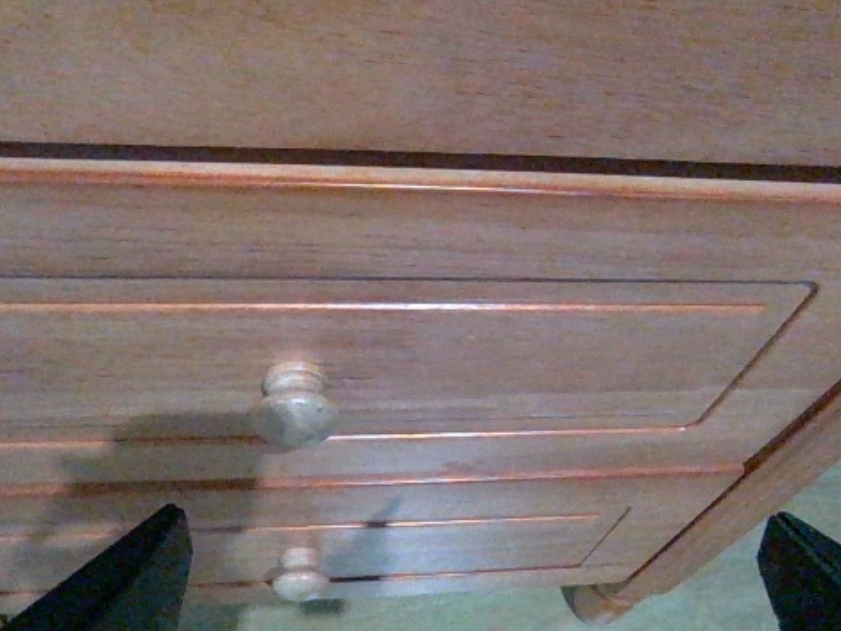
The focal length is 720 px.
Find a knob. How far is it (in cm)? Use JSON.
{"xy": [296, 417], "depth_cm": 19.2}
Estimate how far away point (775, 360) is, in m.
0.218
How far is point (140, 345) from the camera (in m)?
0.182
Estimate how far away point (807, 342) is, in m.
0.211
